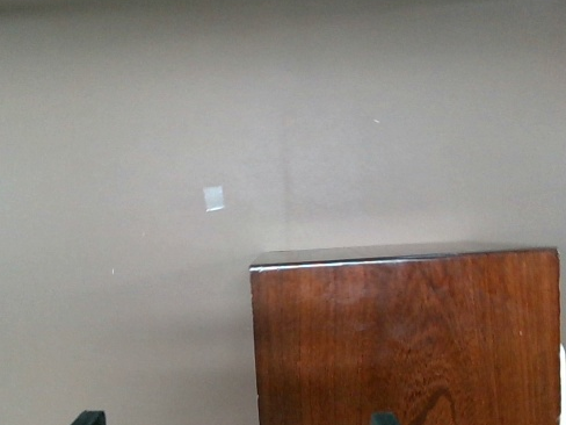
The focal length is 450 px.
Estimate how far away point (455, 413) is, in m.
0.379
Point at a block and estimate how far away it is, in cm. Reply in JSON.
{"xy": [436, 335], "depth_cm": 37.5}
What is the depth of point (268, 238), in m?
0.583
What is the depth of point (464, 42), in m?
0.556
